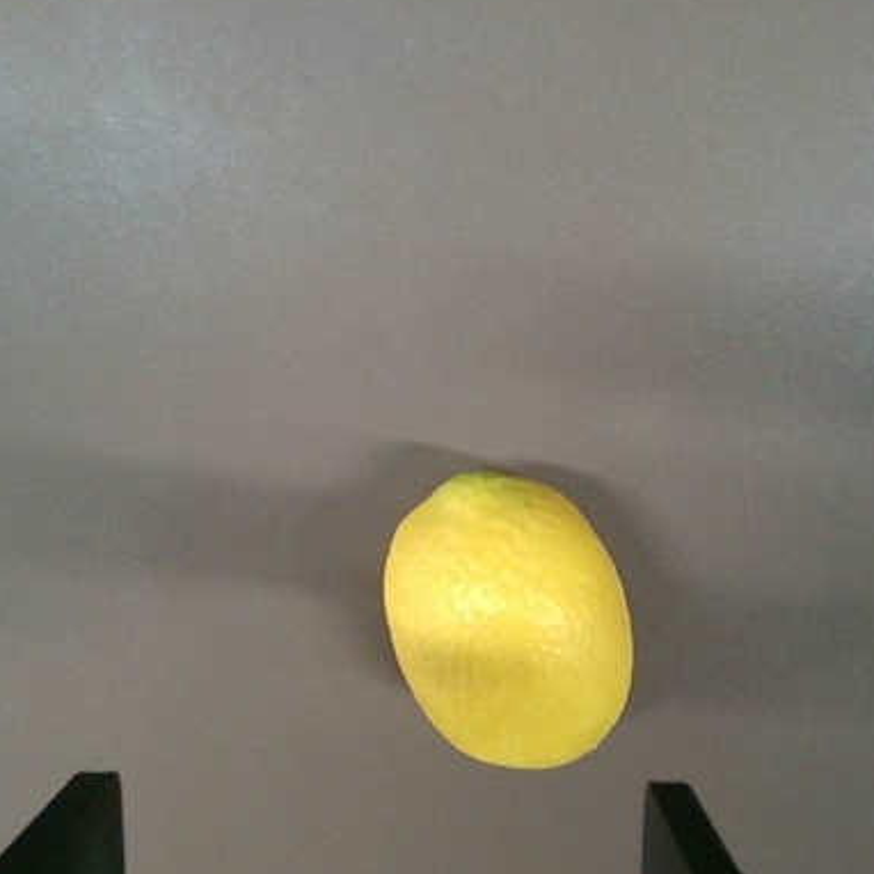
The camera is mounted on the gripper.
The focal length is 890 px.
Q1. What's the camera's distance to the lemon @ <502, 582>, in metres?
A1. 0.212 m

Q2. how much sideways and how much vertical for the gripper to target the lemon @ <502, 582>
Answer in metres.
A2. right by 0.025 m, up by 0.035 m

